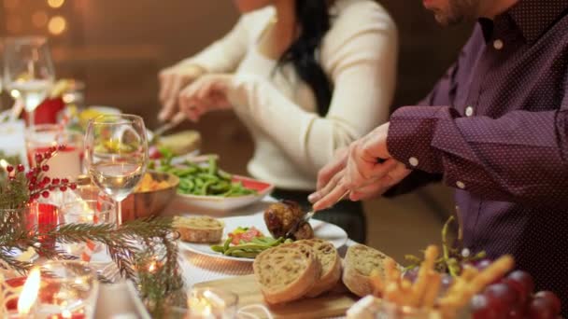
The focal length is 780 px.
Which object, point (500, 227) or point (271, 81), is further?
point (271, 81)

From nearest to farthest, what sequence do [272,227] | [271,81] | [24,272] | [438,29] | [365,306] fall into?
[365,306], [24,272], [272,227], [271,81], [438,29]

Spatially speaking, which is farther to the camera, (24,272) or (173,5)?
(173,5)

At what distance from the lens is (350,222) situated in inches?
72.7

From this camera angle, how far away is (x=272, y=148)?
7.58ft

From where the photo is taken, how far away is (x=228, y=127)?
559cm

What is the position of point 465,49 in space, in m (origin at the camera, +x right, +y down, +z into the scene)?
(0.42, -0.25, 1.81)

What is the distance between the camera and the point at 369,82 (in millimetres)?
2117

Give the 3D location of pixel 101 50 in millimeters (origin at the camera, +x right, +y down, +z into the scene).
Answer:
(-1299, -774, 5574)

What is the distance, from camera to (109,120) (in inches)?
49.8

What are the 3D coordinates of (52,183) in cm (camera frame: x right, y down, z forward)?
(-33, 3, 111)

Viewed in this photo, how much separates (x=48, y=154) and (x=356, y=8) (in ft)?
4.34

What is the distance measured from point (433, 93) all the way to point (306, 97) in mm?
458

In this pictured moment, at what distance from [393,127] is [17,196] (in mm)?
576

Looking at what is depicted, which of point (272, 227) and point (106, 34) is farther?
point (106, 34)

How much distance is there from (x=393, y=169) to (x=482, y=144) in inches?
7.3

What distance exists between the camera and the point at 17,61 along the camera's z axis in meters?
2.16

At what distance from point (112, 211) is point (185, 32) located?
4585 mm

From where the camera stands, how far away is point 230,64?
270 cm

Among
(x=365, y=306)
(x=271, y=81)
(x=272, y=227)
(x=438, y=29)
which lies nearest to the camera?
(x=365, y=306)

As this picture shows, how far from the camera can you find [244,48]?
2.72 meters

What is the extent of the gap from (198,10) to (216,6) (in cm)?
13

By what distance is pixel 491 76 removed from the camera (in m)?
1.50
